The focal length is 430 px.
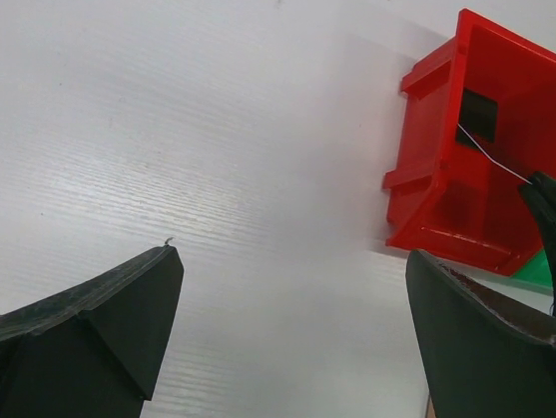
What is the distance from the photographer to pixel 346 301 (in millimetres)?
340

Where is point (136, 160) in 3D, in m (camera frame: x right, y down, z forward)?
(-0.098, -0.034, 0.307)

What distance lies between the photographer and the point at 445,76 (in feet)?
1.056

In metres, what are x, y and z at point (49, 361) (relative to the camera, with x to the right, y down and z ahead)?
(-0.040, 0.027, 0.078)

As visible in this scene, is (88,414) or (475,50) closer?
(88,414)

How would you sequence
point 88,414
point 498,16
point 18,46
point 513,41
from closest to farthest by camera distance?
point 88,414 < point 18,46 < point 513,41 < point 498,16

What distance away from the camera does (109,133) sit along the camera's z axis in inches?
11.95

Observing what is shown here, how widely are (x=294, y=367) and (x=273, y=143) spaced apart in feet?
0.558

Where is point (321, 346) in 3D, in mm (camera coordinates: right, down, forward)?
(34, 105, 330)

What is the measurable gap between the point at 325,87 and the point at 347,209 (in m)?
0.102

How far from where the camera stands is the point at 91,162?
0.298m

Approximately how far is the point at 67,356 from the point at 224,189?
0.242m

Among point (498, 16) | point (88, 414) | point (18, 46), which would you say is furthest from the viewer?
point (498, 16)

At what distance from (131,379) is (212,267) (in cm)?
20.2

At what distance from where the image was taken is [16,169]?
0.936ft

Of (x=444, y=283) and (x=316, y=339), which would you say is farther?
(x=316, y=339)

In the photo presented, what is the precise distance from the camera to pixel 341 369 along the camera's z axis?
13.08 inches

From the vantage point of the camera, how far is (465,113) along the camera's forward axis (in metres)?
0.389

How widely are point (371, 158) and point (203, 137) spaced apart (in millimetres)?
140

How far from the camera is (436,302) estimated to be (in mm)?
109

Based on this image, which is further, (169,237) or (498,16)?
(498,16)

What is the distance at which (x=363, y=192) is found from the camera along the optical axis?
35.5 centimetres

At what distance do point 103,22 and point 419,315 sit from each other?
29.5 centimetres
